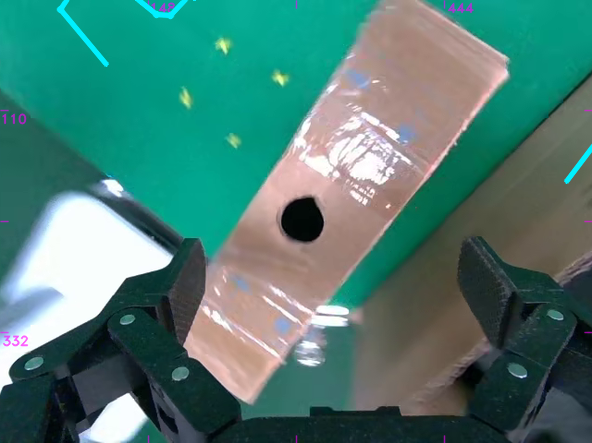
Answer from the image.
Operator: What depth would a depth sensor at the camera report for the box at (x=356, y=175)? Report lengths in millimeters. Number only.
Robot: 158
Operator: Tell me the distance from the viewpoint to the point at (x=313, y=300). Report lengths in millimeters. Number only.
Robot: 178
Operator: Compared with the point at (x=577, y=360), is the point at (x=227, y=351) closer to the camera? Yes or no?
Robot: No
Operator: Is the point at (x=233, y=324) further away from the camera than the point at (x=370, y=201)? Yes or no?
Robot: Yes
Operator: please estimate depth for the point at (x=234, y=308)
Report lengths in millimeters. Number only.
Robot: 187
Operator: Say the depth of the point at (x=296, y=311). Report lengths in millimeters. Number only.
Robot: 181
